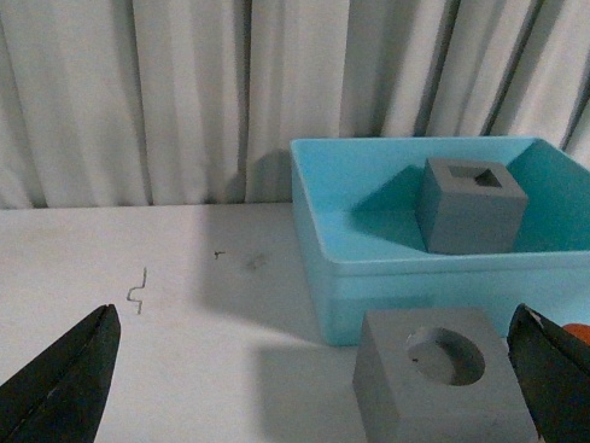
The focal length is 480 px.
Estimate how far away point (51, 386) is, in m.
0.074
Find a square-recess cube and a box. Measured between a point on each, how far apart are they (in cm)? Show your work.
Square-recess cube: pixel (471, 204), depth ≈ 50.0 cm
Box: pixel (356, 273), depth ≈ 37.5 cm
Offset across the image ≈ 15.5 cm
Depth offset = 50.0 - 37.5 = 12.5 cm
Straight-line distance = sqrt(offset across the image^2 + depth offset^2) = sqrt(15.5^2 + 12.5^2) = 19.9 cm
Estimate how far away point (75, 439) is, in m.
0.082
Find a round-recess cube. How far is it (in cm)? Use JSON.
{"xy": [440, 411], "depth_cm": 28.3}
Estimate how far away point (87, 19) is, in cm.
49.5
